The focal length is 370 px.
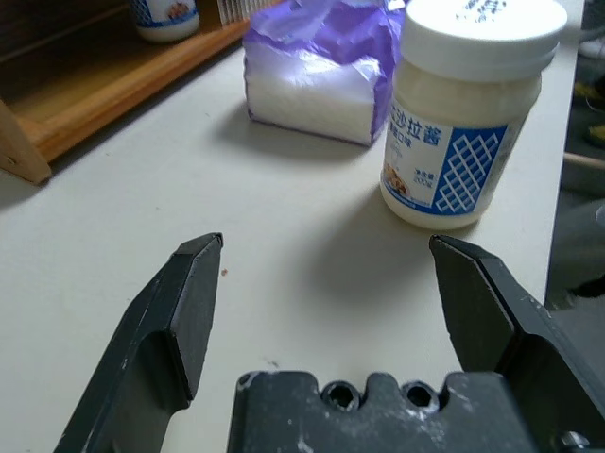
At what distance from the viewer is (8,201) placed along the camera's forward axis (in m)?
0.235

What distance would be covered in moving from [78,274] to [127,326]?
0.149m

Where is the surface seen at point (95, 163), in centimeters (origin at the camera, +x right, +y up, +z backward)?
(-14.5, 4.5, -25.6)

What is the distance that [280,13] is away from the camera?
24.6 centimetres

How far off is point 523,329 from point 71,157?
293 mm

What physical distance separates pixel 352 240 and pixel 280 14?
16.3 centimetres

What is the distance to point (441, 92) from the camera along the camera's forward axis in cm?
14.6

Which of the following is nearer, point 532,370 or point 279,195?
point 532,370

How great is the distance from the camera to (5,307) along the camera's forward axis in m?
0.178

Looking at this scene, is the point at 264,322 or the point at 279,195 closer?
the point at 264,322

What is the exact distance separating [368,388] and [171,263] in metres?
0.050

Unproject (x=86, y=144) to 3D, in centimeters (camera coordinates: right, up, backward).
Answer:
(-16.1, 6.2, -27.3)

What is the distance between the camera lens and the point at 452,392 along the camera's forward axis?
61 mm

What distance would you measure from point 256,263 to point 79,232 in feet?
0.360

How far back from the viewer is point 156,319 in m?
0.068

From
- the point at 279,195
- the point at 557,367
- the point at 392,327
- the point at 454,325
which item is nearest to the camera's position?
the point at 557,367

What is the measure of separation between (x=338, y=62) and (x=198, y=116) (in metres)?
0.124

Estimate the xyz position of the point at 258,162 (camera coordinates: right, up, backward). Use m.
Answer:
(-0.029, 0.043, -0.246)

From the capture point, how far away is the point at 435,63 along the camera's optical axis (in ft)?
0.458

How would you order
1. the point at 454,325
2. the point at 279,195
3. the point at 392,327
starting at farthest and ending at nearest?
the point at 279,195, the point at 392,327, the point at 454,325

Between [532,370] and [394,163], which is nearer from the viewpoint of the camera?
[532,370]

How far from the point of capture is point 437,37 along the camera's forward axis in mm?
134

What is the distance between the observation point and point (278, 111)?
25.7 centimetres
